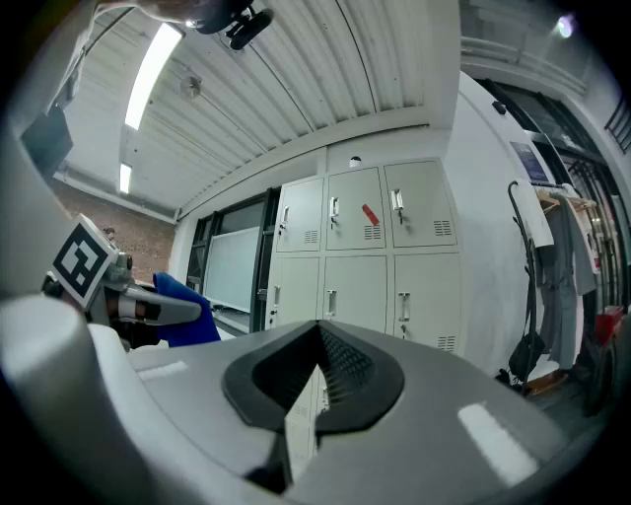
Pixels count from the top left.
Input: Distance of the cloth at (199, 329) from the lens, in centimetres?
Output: 15.2
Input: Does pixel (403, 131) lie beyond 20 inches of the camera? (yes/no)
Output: yes
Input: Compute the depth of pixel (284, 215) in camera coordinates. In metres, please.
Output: 0.814
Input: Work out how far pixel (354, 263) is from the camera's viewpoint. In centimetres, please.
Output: 60.0
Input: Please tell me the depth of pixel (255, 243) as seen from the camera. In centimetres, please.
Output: 199.9
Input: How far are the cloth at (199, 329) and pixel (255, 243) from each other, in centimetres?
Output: 198.7
